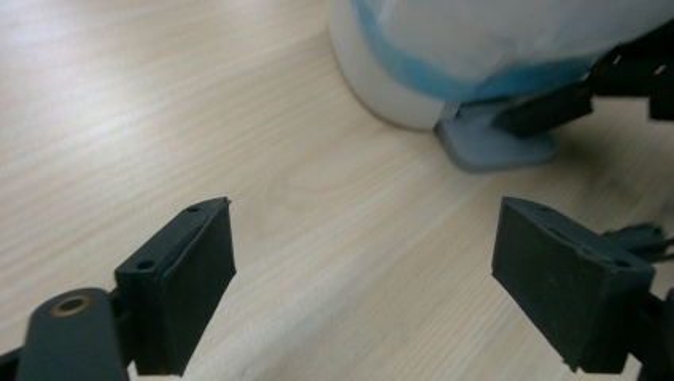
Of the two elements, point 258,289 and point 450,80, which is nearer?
point 258,289

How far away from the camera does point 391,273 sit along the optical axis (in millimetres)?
168

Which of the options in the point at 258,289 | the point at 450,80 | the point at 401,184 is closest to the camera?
the point at 258,289

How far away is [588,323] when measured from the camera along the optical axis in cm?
6.4

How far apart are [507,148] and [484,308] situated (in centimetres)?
10.1

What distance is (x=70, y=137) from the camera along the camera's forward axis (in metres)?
0.20

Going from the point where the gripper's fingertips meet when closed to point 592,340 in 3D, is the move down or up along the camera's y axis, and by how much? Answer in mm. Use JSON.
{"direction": "down", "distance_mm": 20}

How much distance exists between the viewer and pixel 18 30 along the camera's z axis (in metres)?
0.26

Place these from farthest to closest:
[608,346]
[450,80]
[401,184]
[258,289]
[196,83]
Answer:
[196,83] → [401,184] → [450,80] → [258,289] → [608,346]

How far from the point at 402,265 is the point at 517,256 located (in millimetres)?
91

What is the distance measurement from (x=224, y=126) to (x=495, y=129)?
17.1 cm

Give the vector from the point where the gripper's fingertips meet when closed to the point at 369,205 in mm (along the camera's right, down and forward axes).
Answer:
(8, 1, 77)

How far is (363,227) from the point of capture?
0.18 meters

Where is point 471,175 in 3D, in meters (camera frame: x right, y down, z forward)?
(0.081, -0.009, 0.209)

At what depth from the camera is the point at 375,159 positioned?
21.0cm

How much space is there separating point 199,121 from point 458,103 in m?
0.16

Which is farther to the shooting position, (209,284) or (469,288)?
(469,288)

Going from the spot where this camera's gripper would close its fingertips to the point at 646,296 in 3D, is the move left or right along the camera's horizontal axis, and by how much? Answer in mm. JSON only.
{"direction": "right", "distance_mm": 44}

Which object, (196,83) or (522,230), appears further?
(196,83)

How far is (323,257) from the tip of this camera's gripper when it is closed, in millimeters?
64

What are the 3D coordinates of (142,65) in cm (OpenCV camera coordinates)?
(-14.0, -9.0, 24.5)

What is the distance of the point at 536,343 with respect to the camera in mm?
154

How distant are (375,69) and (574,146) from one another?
14.7cm

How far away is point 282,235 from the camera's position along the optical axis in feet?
0.58

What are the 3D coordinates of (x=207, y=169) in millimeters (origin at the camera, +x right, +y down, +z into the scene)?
(-74, -12, 197)

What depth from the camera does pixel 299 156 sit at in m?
0.21

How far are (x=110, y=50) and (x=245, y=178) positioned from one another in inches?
6.36
